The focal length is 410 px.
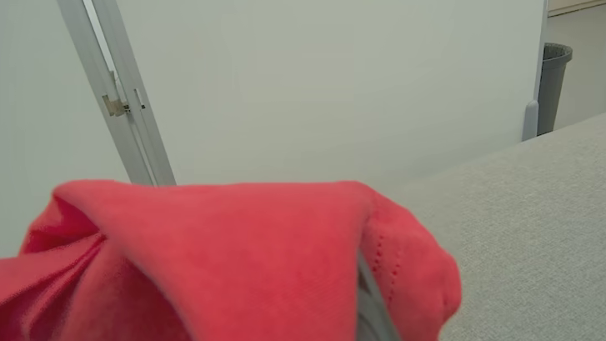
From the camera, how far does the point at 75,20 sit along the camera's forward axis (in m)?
0.638

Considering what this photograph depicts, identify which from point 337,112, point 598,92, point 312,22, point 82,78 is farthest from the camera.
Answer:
point 598,92

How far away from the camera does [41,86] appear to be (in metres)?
0.643

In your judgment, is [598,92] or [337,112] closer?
[337,112]

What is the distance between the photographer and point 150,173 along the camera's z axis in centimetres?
75.6

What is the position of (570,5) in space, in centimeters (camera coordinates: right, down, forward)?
(216.8, -133.8, 335.4)

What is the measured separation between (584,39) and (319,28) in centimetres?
274.3

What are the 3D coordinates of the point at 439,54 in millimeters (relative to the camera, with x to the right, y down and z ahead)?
(312, -263, 949)

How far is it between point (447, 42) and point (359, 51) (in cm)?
23.3

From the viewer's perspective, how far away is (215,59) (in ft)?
2.435

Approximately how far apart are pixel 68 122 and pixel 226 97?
0.270 m

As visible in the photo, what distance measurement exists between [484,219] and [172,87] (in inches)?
21.66

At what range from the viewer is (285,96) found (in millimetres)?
822

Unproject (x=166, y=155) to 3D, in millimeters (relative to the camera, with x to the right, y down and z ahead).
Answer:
(-255, -27, 760)

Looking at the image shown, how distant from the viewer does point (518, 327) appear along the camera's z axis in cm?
31.4

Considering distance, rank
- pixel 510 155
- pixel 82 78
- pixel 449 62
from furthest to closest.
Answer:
pixel 449 62, pixel 82 78, pixel 510 155

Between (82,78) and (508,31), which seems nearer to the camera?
(82,78)

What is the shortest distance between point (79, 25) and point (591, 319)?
749 mm

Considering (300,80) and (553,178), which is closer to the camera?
(553,178)

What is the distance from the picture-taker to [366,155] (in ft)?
3.132

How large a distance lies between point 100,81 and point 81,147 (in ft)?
0.390

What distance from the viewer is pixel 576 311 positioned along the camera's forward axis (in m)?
0.319

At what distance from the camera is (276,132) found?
0.838 metres
